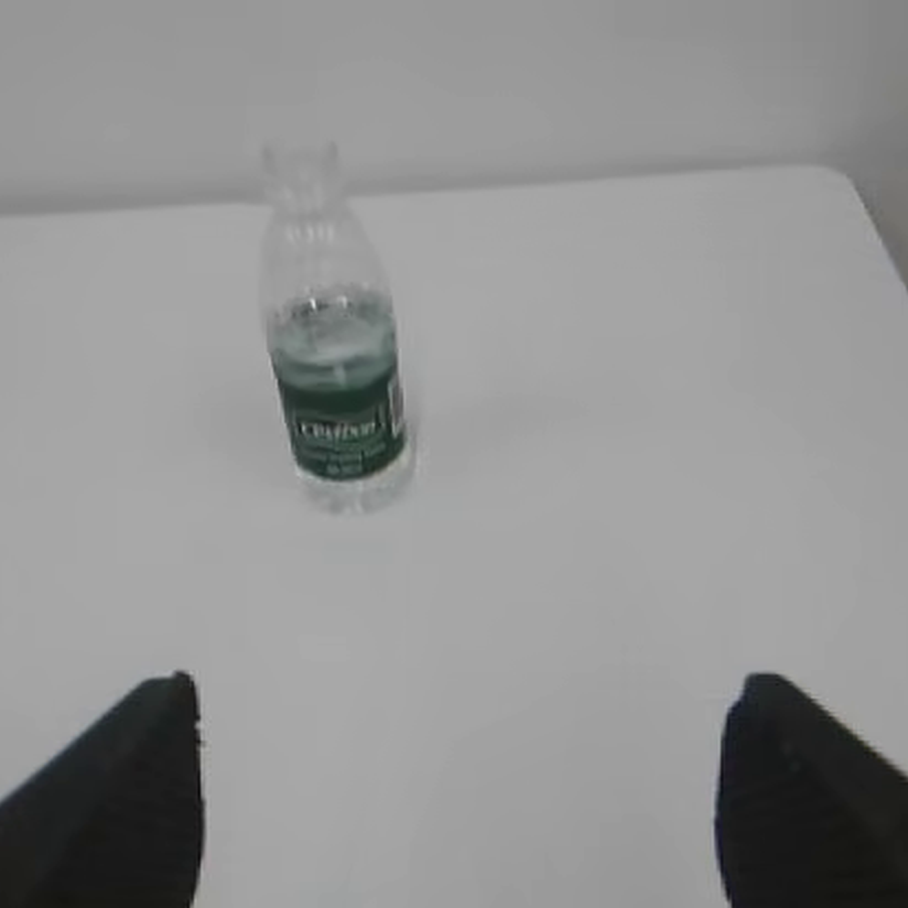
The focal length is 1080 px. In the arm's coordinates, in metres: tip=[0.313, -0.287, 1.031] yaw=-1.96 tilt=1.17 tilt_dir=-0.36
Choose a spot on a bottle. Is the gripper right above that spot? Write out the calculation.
Bottle: pixel (338, 331)
Where the gripper would land: below the image
Error right in the image ≈ -0.052 m
Error up in the image ≈ 0.293 m
Image right, in the arm's axes = (cos(yaw), sin(yaw)) = (cos(-1.96), sin(-1.96)) = (-0.379, -0.925)
Image up, in the arm's axes = (-sin(yaw), cos(yaw)) = (0.925, -0.379)
Move = error right · image right + error up · image up = -0.052 · (-0.379, -0.925) + 0.293 · (0.925, -0.379) = (0.291, -0.063) m
Goal = tip + move = (0.313, -0.287) + (0.291, -0.063) = (0.604, -0.350) m
Distance to move = √(0.291² + (-0.063)²) = 0.298 m
Lined up (within 0.02 m)? 0.298 ≥ 0.02, so no
